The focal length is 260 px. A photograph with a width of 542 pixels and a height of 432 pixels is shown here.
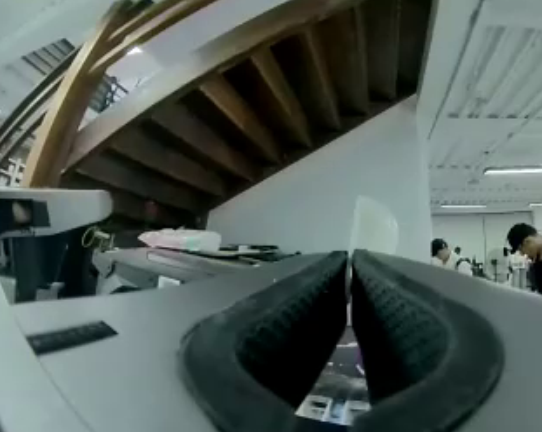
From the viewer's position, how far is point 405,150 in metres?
1.974

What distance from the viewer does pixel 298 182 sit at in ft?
7.275

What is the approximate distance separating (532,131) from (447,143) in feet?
3.754

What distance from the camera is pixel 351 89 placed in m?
1.654

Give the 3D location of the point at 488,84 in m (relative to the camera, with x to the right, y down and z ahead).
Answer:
(1.947, -1.082, 1.617)

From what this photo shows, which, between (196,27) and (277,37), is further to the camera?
(196,27)

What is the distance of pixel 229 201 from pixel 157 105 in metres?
1.311

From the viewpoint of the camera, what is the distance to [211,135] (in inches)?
65.54

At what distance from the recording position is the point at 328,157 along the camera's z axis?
2143mm

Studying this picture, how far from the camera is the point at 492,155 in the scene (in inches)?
114.10

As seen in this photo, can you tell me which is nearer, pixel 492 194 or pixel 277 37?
pixel 277 37

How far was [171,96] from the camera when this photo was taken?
1.123 meters

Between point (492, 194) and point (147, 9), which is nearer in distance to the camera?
point (147, 9)

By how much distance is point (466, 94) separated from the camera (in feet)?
6.105

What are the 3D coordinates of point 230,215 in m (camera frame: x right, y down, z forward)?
(-0.344, -0.003, 2.396)

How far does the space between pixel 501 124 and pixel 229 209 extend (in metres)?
3.089

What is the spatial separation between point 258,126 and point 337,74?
641 millimetres
